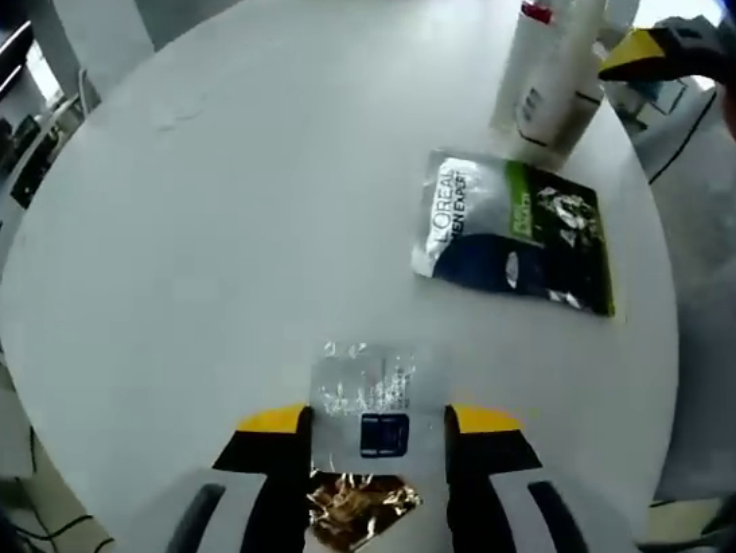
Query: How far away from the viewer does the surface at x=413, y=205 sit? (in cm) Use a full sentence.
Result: As far as I can tell, the surface at x=413, y=205 is 19.0 centimeters from the camera.
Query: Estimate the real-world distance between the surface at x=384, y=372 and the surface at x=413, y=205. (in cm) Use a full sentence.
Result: The real-world distance between the surface at x=384, y=372 and the surface at x=413, y=205 is approximately 11.5 centimeters.
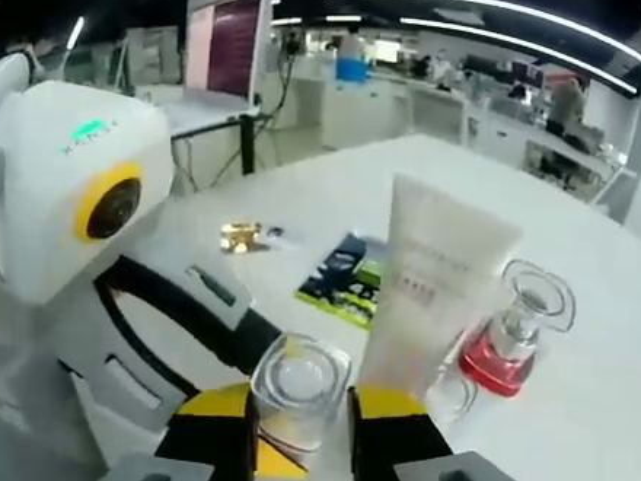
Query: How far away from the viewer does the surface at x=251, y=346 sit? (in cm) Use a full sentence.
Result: As far as I can tell, the surface at x=251, y=346 is 13.1 centimeters from the camera.
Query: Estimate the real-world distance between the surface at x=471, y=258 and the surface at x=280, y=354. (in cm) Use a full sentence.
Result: The real-world distance between the surface at x=471, y=258 and the surface at x=280, y=354 is approximately 8.7 centimeters.
